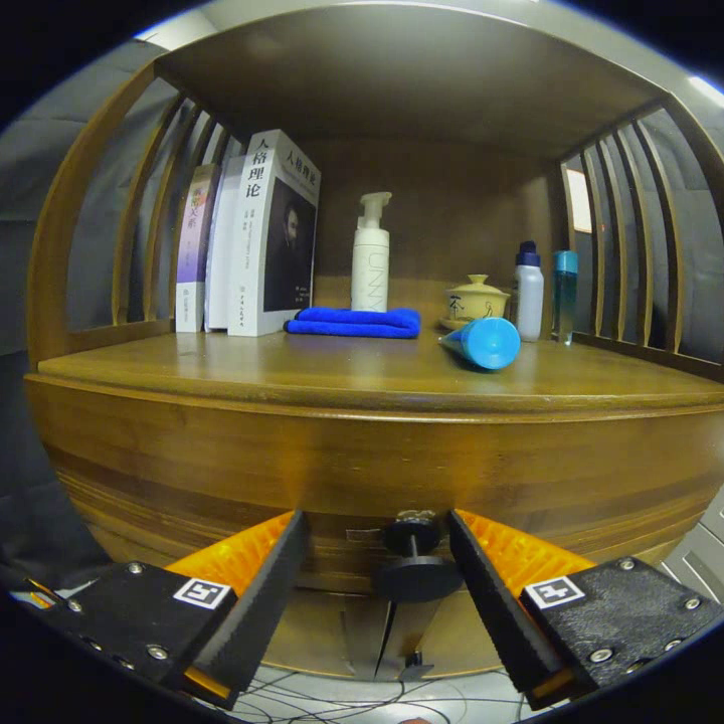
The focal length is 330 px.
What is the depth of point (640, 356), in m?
0.278
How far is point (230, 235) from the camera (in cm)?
28.2
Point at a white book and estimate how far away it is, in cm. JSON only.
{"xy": [278, 194], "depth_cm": 28.5}
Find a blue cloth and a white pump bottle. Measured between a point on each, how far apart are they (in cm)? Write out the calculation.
Blue cloth: pixel (323, 320), depth ≈ 32.7 cm
White pump bottle: pixel (372, 237), depth ≈ 34.9 cm
Offset across the image ≈ 12.7 cm
Depth offset = 34.9 − 32.7 = 2.2 cm
Straight-line distance = √(offset across the image² + depth offset²) = √(12.7² + 2.2²) = 12.9 cm
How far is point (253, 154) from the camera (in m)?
0.254
